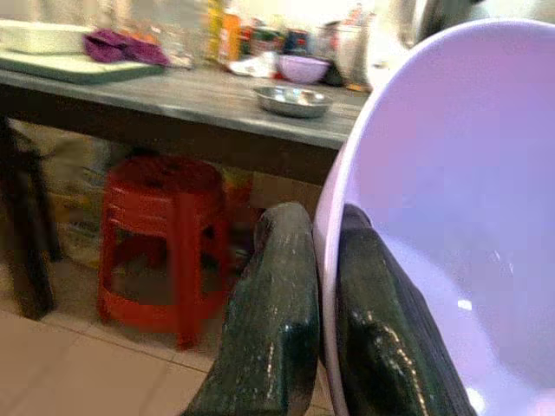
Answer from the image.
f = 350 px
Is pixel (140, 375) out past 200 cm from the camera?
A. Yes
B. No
B. No
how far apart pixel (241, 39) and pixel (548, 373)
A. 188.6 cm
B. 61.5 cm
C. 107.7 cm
C. 107.7 cm
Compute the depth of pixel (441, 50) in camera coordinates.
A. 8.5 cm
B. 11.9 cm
A. 8.5 cm
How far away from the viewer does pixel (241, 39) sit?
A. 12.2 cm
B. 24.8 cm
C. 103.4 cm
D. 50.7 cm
C. 103.4 cm
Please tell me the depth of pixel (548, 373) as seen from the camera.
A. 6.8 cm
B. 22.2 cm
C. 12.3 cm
C. 12.3 cm
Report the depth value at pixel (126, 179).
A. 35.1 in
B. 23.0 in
A. 35.1 in
